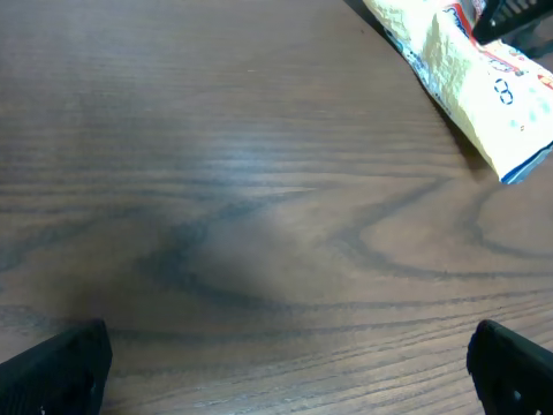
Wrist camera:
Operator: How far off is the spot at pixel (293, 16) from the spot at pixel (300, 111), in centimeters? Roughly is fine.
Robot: I get 9 centimeters.
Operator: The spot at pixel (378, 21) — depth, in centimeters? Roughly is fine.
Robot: It's about 33 centimeters away.
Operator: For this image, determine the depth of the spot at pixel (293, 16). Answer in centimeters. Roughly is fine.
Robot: Depth: 30 centimeters.
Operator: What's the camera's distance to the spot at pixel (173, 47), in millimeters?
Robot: Maybe 255 millimeters.
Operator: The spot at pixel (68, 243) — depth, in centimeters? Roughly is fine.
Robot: The spot at pixel (68, 243) sits about 19 centimeters away.
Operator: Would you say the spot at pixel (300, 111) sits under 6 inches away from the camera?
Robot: no
